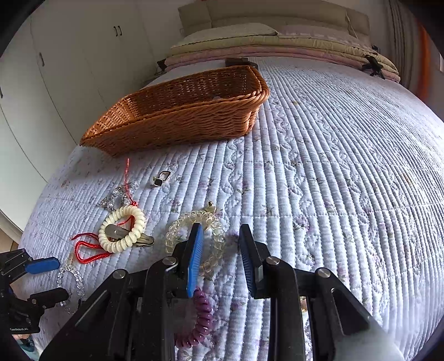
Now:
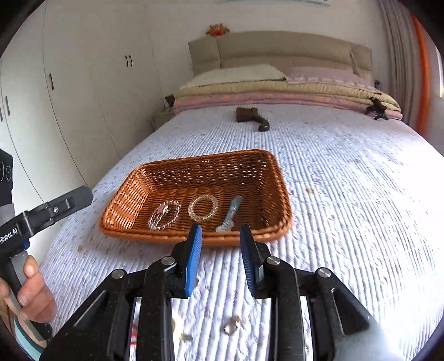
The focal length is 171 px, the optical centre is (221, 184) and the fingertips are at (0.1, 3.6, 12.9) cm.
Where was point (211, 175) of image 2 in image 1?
[193, 92]
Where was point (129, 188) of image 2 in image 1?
[113, 113]
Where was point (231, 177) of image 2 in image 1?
[213, 91]
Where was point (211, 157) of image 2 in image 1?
[193, 76]
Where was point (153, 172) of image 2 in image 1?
[138, 99]
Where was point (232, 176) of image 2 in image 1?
[214, 91]
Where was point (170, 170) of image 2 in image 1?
[154, 94]
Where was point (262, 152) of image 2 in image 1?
[243, 66]
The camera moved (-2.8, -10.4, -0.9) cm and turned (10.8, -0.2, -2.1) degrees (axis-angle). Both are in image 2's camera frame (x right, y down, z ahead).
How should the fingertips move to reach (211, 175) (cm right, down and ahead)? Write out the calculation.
Same point in image 1: (193, 92)
Lens distortion: too large to triangulate
Depth by eye ~ 32.9 cm
Right of the camera = (x - centre x) * depth / focal length = (211 - 221) * 32.9 / 171 = -1.9 cm
Down from the camera = (y - centre y) * depth / focal length = (175 - 184) * 32.9 / 171 = -1.7 cm
Offset = (right, down, depth) - fingertips = (-1.9, -1.7, 32.9) - (0.1, 3.6, 12.9) = (-2.0, -5.3, 20.0) cm
Between the fingers? no
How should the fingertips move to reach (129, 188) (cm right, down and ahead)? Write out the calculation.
Same point in image 1: (113, 113)
Lens distortion: too large to triangulate
Depth by eye ~ 29.8 cm
Right of the camera ~ -17.9 cm
Down from the camera ~ 0.7 cm
Offset = (right, down, depth) - fingertips = (-17.9, 0.7, 29.8) - (0.1, 3.6, 12.9) = (-18.0, -2.9, 16.9) cm
Between the fingers? no
